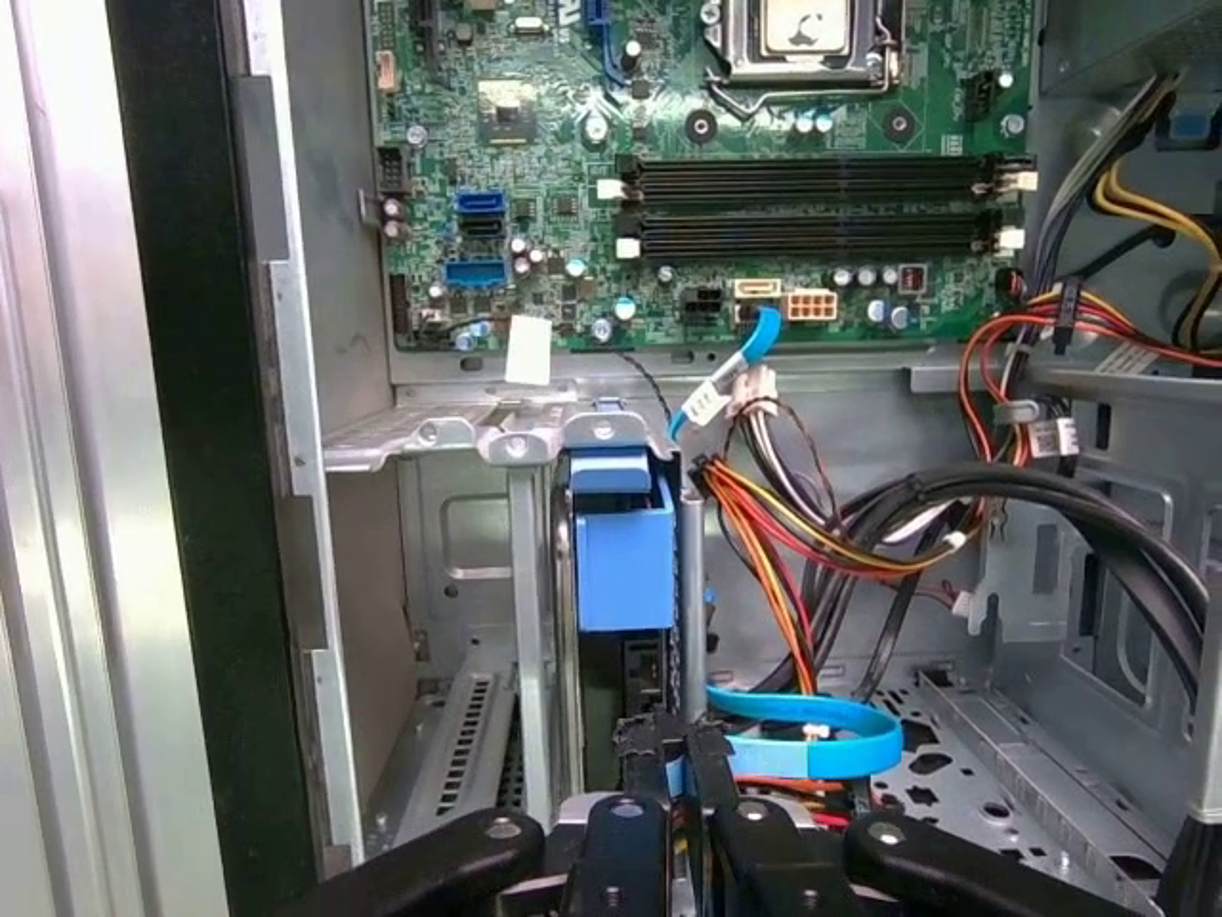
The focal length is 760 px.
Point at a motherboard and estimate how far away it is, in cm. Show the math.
Location: (638, 172)
Opposite edges: (377, 175), (1033, 175)
Size in the image = 1033 - 377 = 656 px
Actual size ≈ 24.1 cm
Distance = focal length × actual size / size in the image = 760 × 24.1 / 656 = 27.9 cm
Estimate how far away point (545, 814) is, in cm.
17.8
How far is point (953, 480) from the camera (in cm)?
26.0
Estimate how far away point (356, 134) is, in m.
0.263
